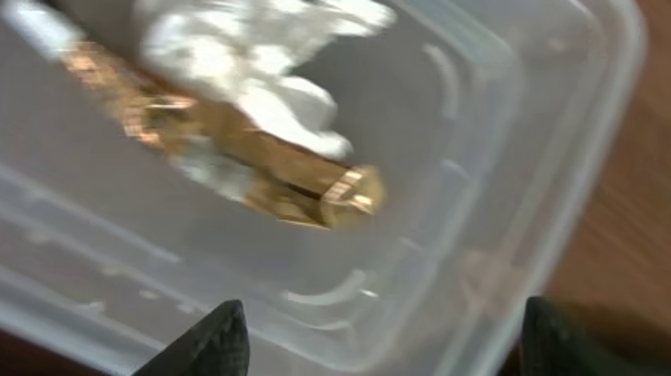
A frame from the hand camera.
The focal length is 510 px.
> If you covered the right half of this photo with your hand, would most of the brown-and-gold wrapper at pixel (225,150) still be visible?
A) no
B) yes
B
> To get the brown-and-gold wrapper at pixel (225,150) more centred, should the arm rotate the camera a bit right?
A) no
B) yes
A
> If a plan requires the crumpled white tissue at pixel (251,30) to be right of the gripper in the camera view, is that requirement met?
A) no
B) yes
A
